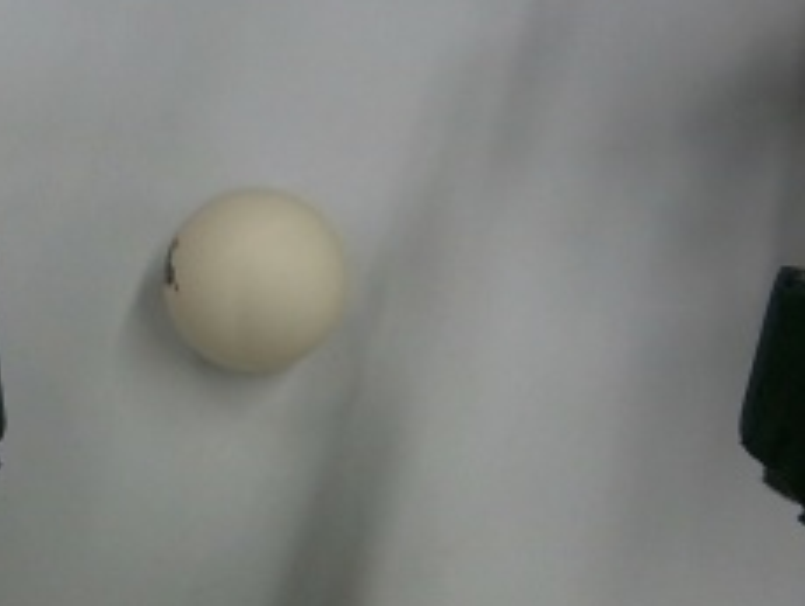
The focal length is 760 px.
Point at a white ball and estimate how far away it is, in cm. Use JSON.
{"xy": [257, 267], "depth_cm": 15.1}
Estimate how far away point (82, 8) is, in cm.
21.3
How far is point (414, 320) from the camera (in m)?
0.188
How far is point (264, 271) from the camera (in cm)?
15.1
